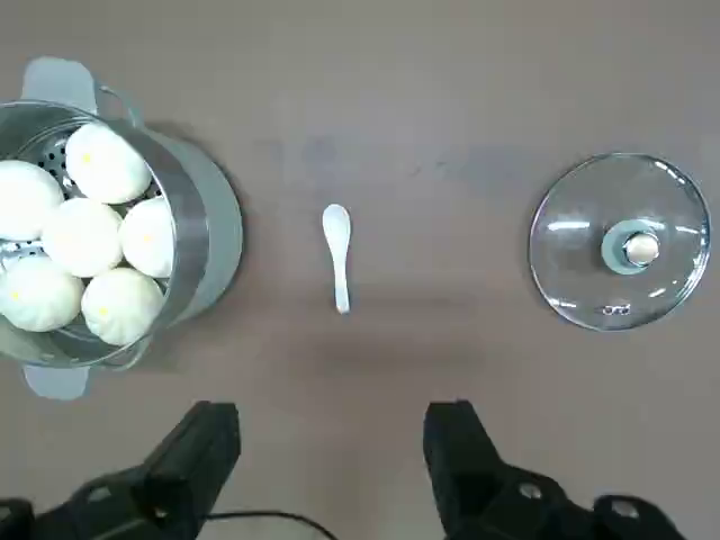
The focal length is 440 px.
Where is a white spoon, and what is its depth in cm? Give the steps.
Location: (335, 218)
Edge pixels: (333, 203), (348, 309)
Span in pixels = √((348 - 333)² + (309 - 203)²) = 107 px
Real span ≈ 14.5 cm
Distance from the camera = focal length · real span / span in pixels = 440 · 14.5 / 107 = 59.6 cm
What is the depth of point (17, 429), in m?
0.644
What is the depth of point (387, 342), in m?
0.610
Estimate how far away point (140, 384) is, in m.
0.629
